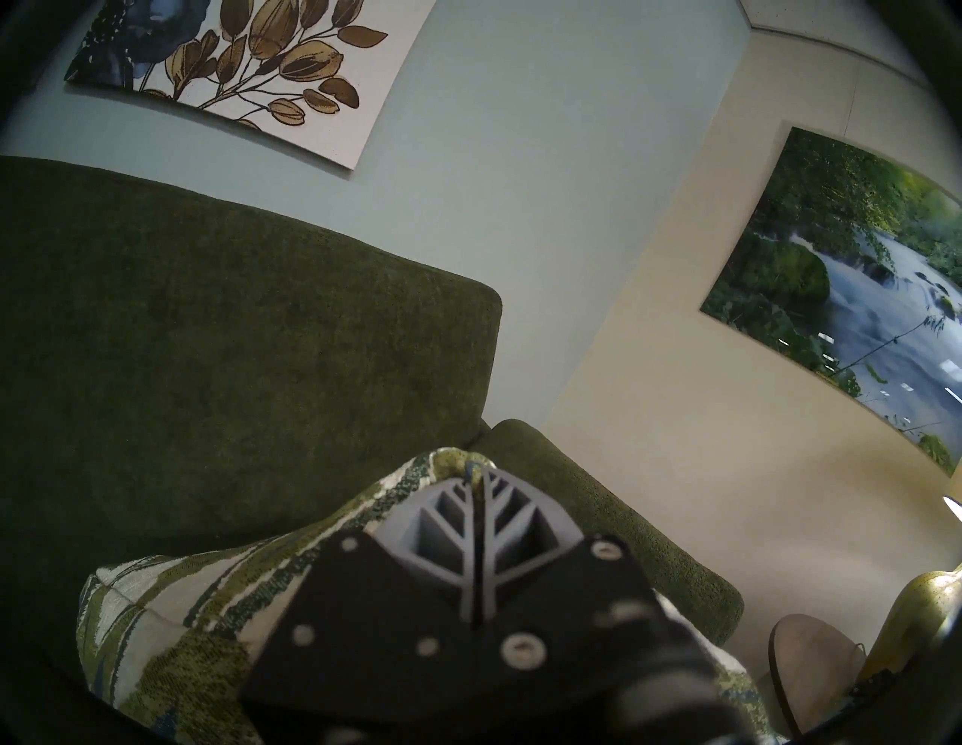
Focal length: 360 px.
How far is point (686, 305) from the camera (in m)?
1.36
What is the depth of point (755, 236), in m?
1.18
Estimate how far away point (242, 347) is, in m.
0.42
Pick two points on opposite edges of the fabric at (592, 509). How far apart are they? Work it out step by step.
Real size ≈ 45.6 cm
Edges: (493, 429), (736, 625)
Size in pixels = √((736 − 493)² + (625 − 429)²) = 312 px
